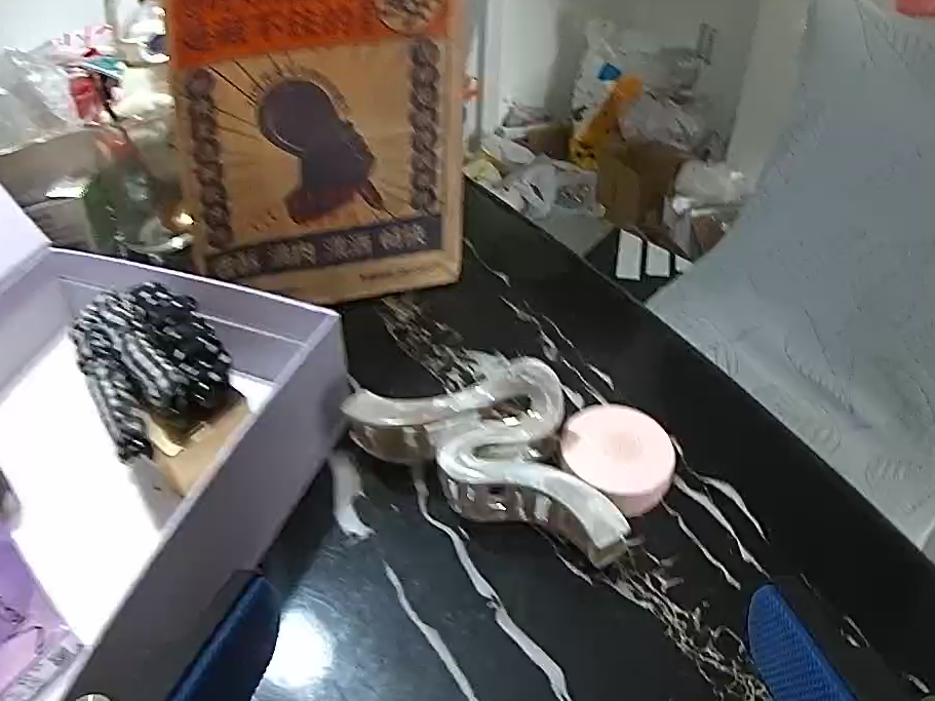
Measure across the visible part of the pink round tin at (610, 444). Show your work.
True size ~ 5.3 cm
Edges: (574, 415), (667, 490)
Size in the image = sqrt((667 - 574)**2 + (490 - 415)**2) = 119 px
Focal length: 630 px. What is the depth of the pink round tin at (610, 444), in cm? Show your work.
Distance from the camera = focal length * true size / size in the image = 630 * 5.3 / 119 = 28.1 cm
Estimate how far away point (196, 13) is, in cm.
22.2
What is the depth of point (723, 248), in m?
0.801
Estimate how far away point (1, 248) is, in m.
0.278
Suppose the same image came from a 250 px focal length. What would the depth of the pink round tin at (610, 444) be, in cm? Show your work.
Distance from the camera = focal length * true size / size in the image = 250 * 5.3 / 119 = 11.1 cm
